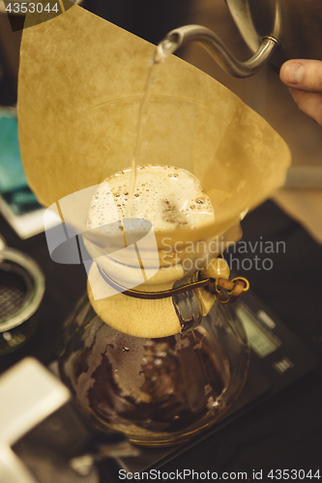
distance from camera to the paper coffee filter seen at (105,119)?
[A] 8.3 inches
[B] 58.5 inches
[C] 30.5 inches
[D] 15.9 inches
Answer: [D]
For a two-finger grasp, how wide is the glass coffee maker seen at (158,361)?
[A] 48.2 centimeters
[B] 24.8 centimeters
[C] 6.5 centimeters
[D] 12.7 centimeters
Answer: [D]
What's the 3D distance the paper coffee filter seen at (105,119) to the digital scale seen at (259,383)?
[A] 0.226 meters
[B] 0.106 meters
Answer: [A]
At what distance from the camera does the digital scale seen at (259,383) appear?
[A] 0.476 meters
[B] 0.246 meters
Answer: [A]
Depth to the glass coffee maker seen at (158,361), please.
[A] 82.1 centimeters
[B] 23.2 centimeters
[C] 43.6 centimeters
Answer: [C]
